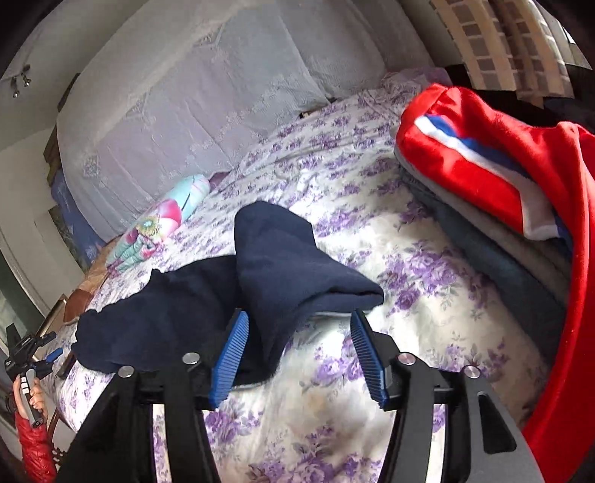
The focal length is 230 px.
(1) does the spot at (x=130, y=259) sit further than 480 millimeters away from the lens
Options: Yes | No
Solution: Yes
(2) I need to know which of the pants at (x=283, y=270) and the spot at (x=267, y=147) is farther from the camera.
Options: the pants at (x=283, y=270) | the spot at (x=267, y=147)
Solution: the spot at (x=267, y=147)
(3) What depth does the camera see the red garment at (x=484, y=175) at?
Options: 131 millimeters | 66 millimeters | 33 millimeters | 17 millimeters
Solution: 131 millimeters
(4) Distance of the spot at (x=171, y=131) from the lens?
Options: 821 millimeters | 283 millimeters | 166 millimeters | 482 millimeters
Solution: 821 millimeters
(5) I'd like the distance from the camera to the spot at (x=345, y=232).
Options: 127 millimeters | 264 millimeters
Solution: 264 millimeters
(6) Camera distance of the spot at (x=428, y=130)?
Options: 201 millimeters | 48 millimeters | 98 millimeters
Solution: 201 millimeters
